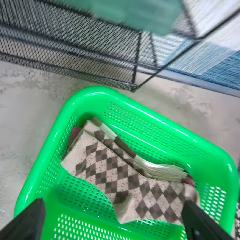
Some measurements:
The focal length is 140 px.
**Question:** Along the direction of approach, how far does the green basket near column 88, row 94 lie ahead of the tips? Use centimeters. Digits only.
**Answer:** 17.1

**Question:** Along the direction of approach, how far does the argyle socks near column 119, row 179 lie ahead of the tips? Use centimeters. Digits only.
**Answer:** 15.1

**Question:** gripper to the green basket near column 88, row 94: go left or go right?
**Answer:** left

